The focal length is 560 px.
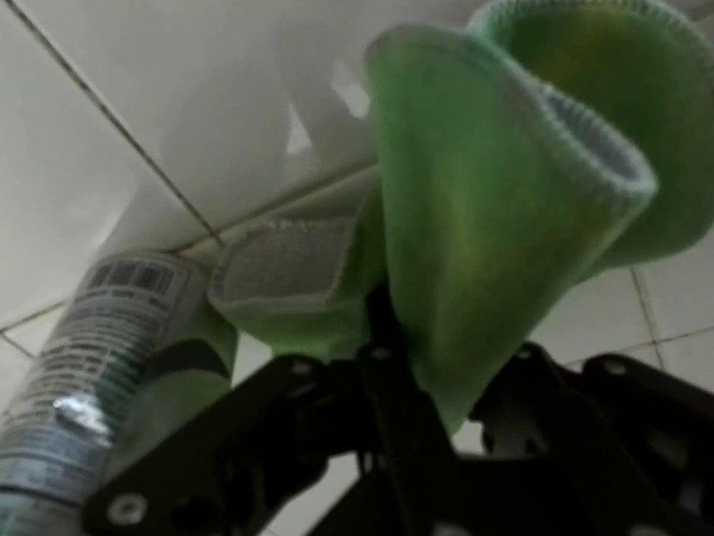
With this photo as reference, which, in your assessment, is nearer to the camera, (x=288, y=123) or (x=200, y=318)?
(x=288, y=123)

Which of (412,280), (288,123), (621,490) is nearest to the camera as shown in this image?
(621,490)

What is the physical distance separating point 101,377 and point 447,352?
0.089 meters

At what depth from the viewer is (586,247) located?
9.3cm

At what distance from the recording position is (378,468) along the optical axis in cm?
9.2

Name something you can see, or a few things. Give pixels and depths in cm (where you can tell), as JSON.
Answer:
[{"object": "printed can", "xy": [113, 358], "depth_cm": 14.6}, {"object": "green towel", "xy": [498, 190]}]

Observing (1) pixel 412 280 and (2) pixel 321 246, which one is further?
(2) pixel 321 246

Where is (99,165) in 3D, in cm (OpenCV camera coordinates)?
(-7.8, -3.1, 16.2)

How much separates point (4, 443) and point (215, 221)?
0.276ft

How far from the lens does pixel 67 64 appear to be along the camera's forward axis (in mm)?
142

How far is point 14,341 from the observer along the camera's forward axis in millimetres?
221

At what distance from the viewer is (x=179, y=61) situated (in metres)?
0.141

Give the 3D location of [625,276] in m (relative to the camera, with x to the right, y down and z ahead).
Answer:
(0.086, 0.003, 0.186)

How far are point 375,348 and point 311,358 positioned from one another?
0.016 m

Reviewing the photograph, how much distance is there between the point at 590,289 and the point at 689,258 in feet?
0.096

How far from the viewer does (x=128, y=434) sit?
0.136 meters

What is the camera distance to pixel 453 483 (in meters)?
0.080

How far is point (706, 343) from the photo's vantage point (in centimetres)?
20.6
